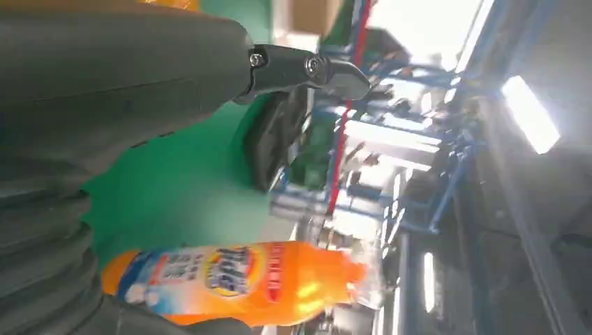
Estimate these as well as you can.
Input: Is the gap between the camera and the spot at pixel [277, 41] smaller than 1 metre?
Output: Yes.
